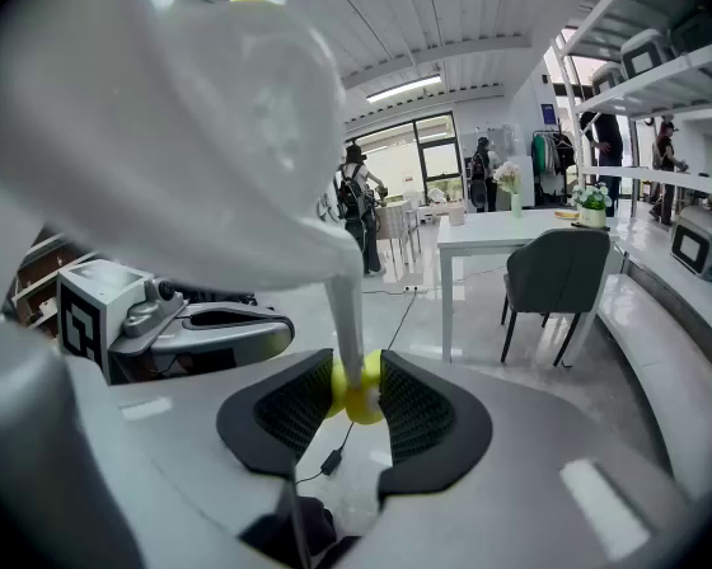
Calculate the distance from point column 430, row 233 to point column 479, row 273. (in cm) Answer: 186
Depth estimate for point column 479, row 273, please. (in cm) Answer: 181
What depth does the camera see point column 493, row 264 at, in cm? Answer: 189
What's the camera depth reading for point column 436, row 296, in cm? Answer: 170
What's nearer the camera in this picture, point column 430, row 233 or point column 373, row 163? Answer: point column 430, row 233
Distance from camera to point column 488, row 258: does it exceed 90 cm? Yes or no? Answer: yes
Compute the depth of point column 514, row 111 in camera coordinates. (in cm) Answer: 221
